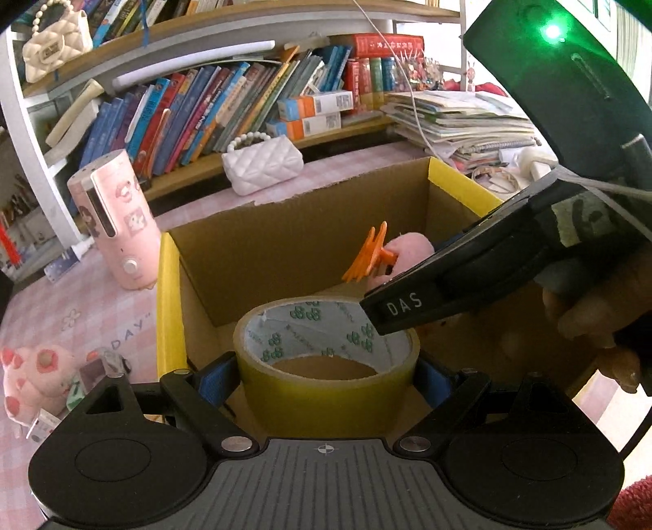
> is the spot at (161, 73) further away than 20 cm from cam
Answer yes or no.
yes
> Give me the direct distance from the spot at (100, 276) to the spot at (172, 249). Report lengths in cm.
They're about 29.0 cm apart.
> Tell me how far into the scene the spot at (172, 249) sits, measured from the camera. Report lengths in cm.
It's about 20.3 cm away.
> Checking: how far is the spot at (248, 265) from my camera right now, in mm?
I'd say 253 mm.
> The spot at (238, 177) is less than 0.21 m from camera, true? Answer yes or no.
no
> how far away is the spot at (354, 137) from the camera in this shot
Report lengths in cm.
61.4 cm or so.
